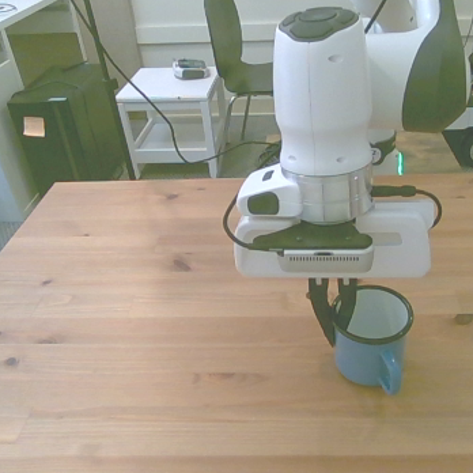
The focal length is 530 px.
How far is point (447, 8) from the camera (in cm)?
53.0
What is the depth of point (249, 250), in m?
0.55
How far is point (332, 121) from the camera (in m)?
0.45
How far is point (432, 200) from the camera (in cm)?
50.9
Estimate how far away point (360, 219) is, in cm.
51.3
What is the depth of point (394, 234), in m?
0.52
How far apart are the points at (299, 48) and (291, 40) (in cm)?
1.1
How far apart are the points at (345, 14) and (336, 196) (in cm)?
15.4
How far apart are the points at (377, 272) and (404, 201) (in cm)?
7.8
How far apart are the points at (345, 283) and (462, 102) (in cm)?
21.3
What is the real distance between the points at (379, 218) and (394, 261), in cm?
5.1
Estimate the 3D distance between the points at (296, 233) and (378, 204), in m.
0.09
